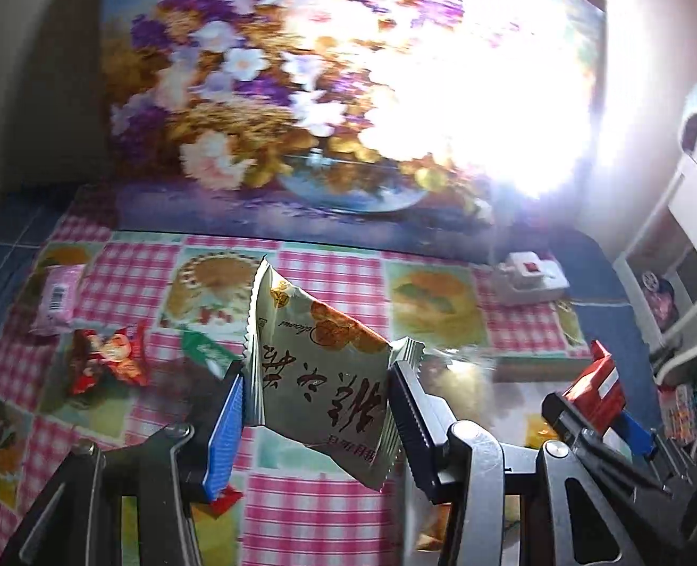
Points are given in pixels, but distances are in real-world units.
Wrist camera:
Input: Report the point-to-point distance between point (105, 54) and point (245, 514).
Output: About 49.9 centimetres, straight-line.
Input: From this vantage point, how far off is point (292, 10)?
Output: The depth is 23.4 centimetres.
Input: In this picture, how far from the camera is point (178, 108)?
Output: That's 28.5 centimetres.
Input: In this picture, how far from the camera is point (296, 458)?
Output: Its depth is about 24.6 centimetres.
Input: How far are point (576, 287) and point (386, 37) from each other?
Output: roughly 44.0 centimetres
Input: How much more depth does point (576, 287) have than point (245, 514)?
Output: Roughly 22.0 centimetres farther from the camera.
